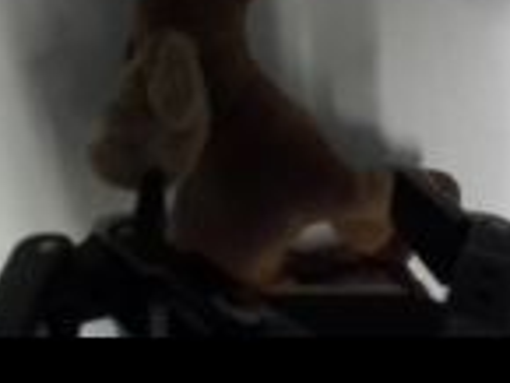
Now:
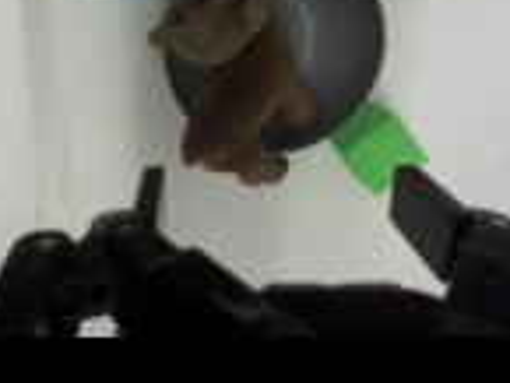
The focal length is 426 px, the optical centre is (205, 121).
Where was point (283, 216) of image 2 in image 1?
out of view
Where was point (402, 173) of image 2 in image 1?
on the gripper
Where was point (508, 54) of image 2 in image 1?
out of view
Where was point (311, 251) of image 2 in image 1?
out of view
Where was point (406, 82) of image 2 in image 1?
out of view
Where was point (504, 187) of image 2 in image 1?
out of view
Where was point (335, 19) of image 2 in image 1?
out of view
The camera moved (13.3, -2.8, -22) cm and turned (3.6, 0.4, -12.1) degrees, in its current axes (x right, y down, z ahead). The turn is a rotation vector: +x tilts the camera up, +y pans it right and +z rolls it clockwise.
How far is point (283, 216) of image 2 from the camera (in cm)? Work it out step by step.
In image 1: out of view, so can't triangulate
Depth by eye ≈ 45.5 cm
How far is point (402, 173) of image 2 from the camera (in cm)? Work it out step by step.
In image 1: it moves with the camera, so can't triangulate
Depth by eye ≈ 14.1 cm
